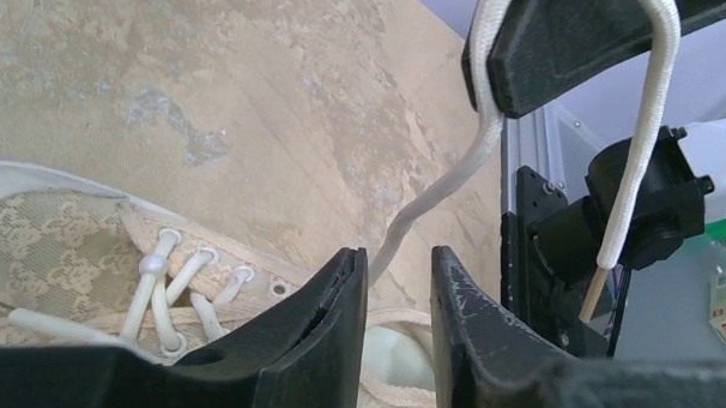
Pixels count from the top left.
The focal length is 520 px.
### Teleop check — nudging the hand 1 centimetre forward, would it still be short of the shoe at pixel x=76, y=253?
Yes

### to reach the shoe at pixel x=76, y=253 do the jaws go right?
No

